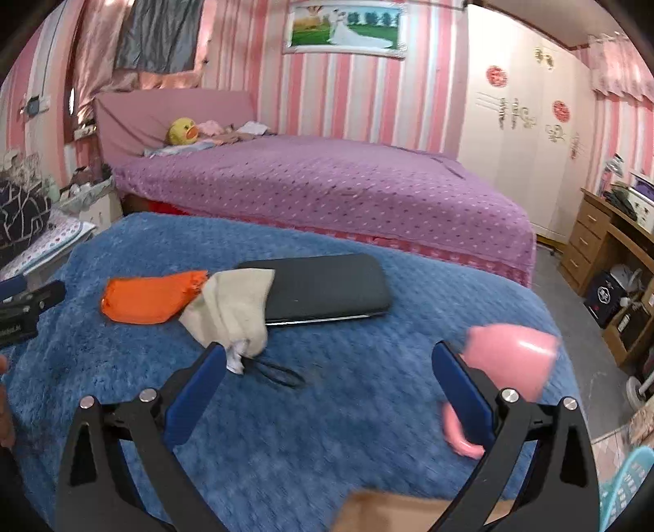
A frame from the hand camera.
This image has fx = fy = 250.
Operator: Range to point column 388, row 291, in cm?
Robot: 23.9 centimeters
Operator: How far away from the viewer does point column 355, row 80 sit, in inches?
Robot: 83.1 inches
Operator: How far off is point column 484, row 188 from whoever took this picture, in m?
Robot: 0.968 meters
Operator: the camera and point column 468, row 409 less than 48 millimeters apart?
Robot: no
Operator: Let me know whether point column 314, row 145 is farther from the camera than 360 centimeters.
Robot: no
